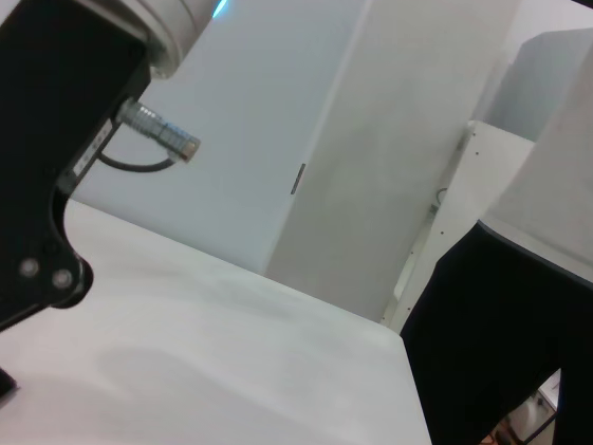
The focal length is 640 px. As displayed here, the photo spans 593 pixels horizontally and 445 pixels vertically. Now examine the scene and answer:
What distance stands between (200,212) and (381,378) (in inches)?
13.03

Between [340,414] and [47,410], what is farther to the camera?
[340,414]

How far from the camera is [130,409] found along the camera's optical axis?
399 mm

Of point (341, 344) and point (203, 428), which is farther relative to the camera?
point (341, 344)

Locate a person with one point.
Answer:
(550, 315)

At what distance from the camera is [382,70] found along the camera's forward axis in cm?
166.0

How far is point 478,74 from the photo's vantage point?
169.6 cm

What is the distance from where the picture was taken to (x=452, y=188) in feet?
5.75

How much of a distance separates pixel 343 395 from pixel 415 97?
1268mm

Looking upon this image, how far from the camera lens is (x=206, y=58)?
79.4cm

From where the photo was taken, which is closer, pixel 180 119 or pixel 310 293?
pixel 180 119

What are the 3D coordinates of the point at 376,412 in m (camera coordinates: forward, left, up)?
(0.544, -0.067, -0.160)

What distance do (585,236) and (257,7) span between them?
48.8 cm

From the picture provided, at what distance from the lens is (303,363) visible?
23.23 inches

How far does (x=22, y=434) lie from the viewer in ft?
1.10

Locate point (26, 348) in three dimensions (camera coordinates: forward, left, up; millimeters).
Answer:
(423, 176, -82)

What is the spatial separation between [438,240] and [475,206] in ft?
0.44

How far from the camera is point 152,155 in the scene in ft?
2.68
